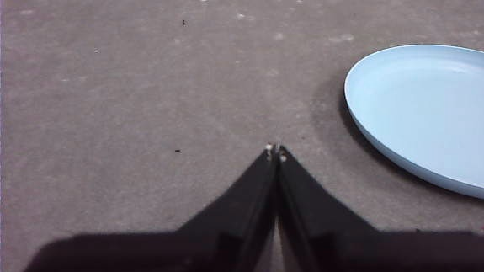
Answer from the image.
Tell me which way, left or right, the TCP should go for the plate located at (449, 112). right
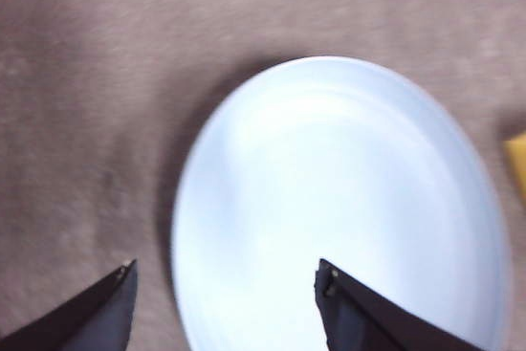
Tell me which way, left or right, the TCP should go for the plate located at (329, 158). right
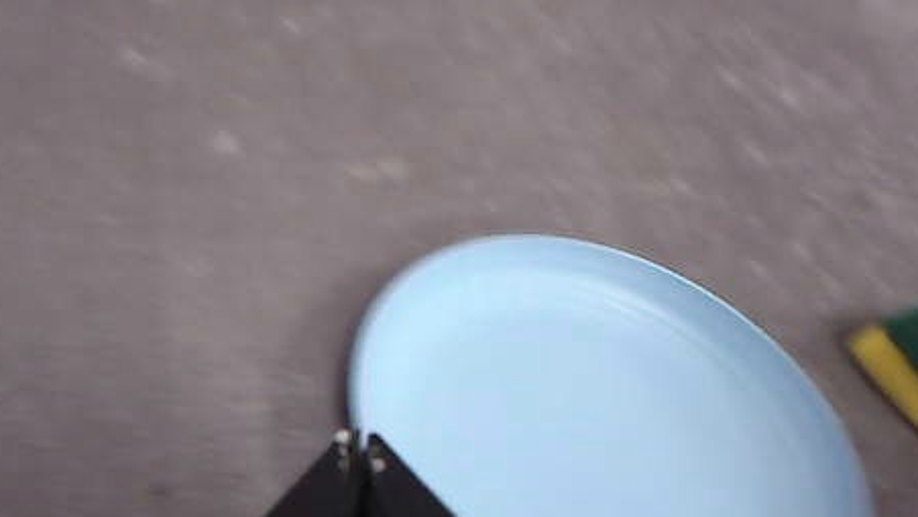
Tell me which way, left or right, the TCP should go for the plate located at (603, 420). right
